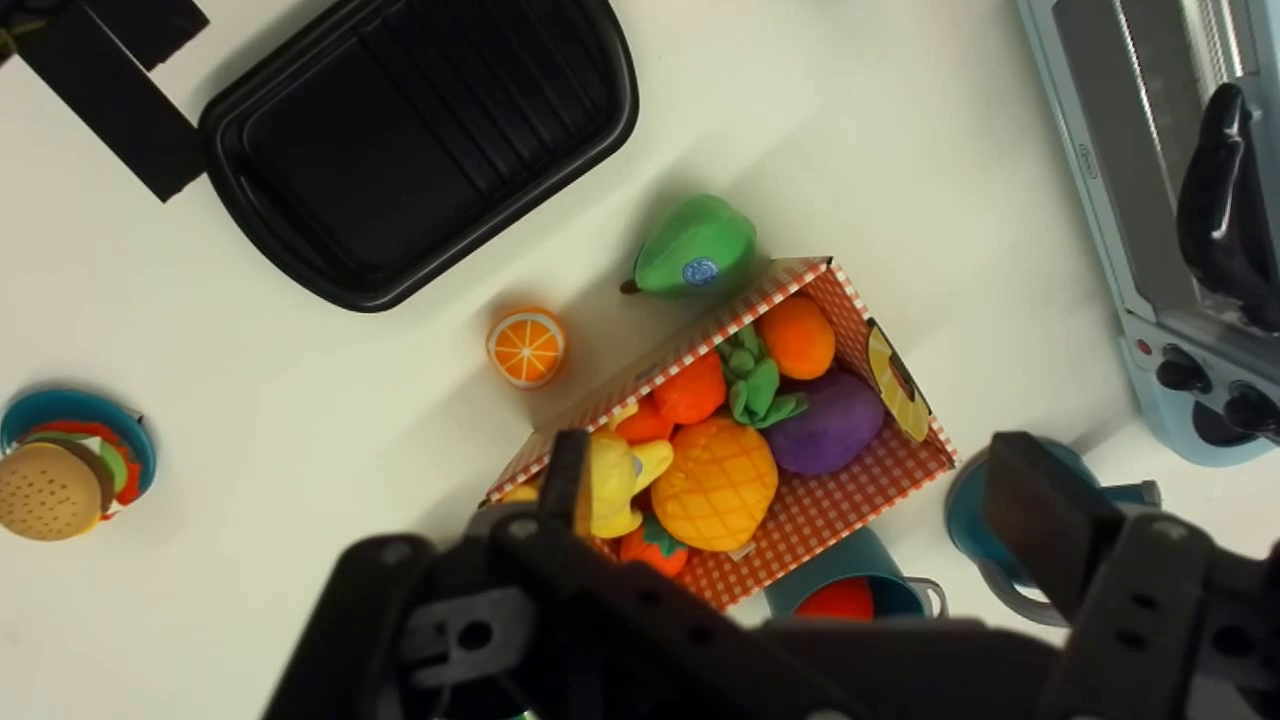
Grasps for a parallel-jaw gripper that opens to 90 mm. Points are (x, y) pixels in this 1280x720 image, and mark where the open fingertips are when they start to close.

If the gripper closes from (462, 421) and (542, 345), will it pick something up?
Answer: No

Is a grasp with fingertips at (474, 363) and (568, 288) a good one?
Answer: Yes

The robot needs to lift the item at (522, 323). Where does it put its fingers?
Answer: [[496, 386], [562, 285]]

